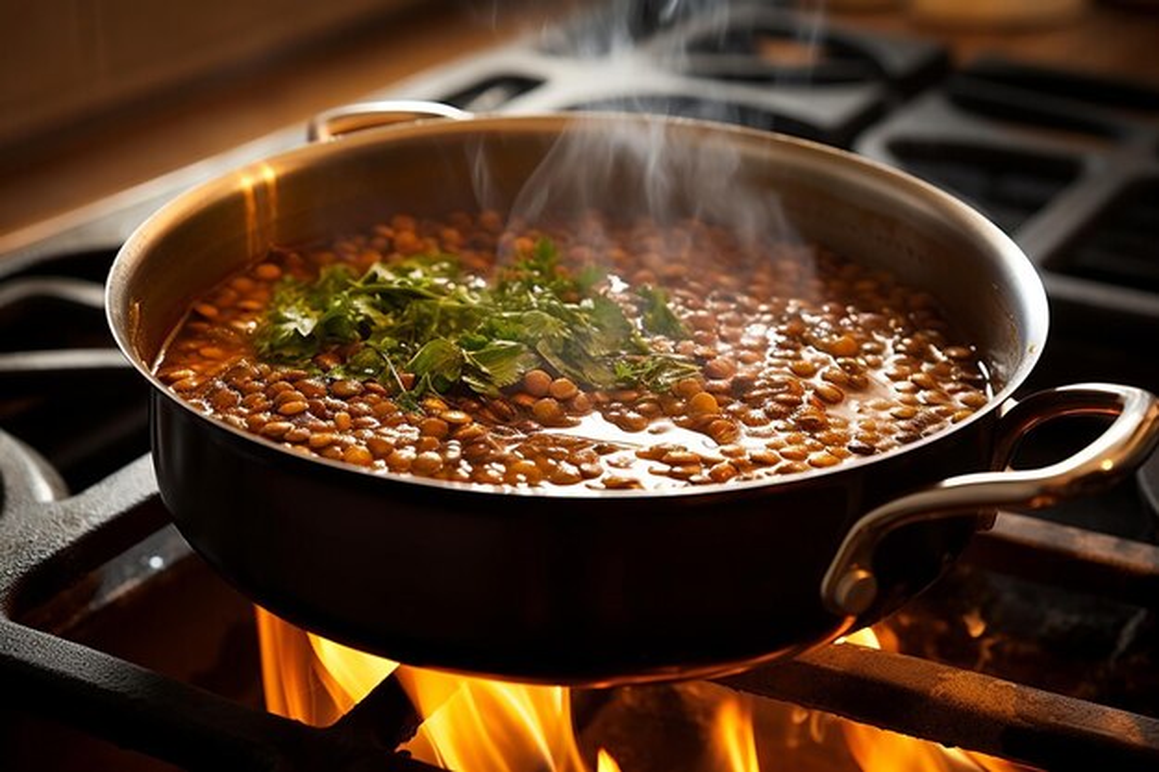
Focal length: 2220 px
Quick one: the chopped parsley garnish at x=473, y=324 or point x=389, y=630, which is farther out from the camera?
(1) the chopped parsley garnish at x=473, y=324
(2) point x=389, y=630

(1) the chopped parsley garnish at x=473, y=324

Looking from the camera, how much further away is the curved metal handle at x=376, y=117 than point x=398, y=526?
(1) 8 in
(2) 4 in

(1) 8 in

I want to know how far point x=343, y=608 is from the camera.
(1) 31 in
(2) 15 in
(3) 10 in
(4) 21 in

(4) 21 in

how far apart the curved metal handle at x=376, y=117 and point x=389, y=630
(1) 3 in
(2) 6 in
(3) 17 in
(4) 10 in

(4) 10 in

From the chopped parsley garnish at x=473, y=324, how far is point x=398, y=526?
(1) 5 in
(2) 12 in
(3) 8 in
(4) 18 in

(1) 5 in

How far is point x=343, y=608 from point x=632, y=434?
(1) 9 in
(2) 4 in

(2) 4 in

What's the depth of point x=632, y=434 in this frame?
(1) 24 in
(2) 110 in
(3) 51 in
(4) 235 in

(1) 24 in

